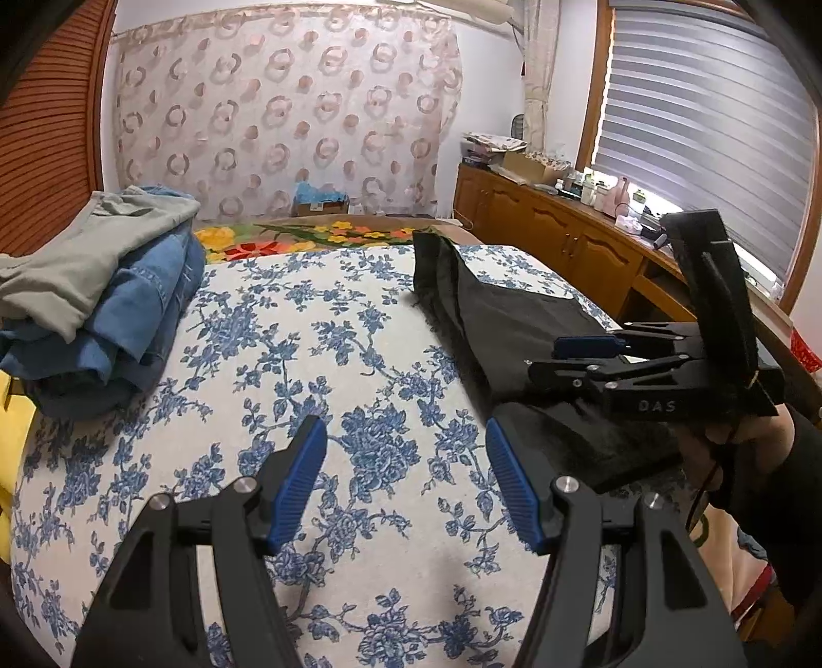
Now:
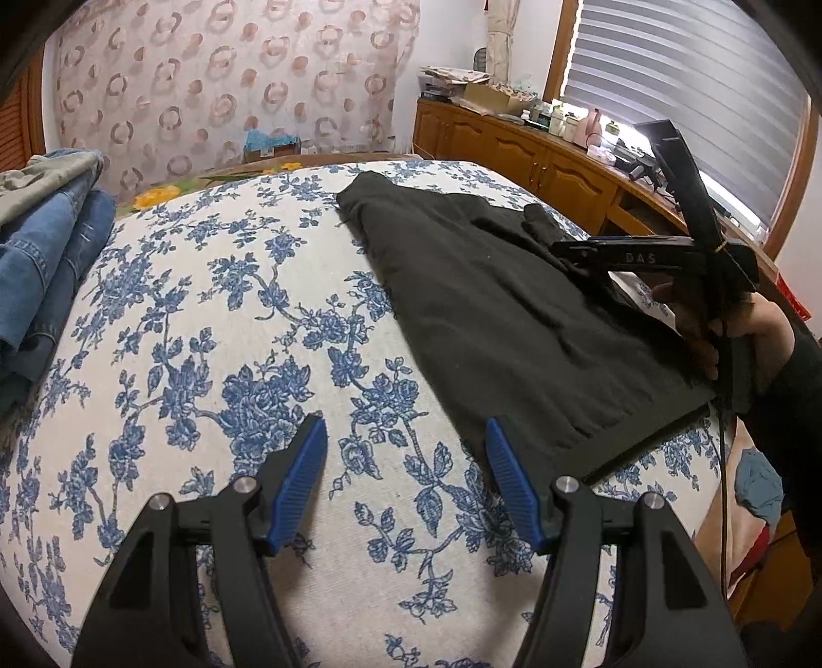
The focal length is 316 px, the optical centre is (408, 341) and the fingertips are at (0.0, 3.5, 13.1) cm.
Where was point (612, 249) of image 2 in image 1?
[632, 338]
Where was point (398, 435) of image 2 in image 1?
[466, 458]
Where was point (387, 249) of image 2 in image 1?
[453, 329]
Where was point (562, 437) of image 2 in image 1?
[573, 458]
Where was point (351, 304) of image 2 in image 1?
[430, 370]
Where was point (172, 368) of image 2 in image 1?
[296, 402]
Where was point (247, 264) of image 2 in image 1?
[346, 330]
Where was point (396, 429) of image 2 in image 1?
[464, 454]
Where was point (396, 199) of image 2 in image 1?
[460, 287]
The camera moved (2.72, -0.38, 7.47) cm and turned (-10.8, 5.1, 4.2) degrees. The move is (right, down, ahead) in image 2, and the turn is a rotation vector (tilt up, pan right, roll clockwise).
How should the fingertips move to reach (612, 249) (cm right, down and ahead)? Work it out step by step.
Match in image 1: (632, 338)
Lens distortion: too large to triangulate
Estimated depth ≈ 17.5 cm
Right of the camera ≈ 13.8 cm
Down from the camera ≈ -6.2 cm
Offset = (right, down, depth) − fingertips = (13.8, -6.2, 17.5) − (0.0, 3.5, 13.1) = (13.8, -9.7, 4.4) cm
Would the fingertips close on that exact spot? no
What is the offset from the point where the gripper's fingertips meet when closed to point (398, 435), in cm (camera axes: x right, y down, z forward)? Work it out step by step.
Match in image 1: (466, 458)
Lens distortion: too large to triangulate
Estimated depth ≈ 12.8 cm
Right of the camera ≈ -0.4 cm
Down from the camera ≈ 4.0 cm
Offset = (right, down, depth) − fingertips = (-0.4, 4.0, 12.8) − (0.0, 3.5, 13.1) = (-0.4, 0.5, -0.3) cm
Would the fingertips close on that exact spot? yes
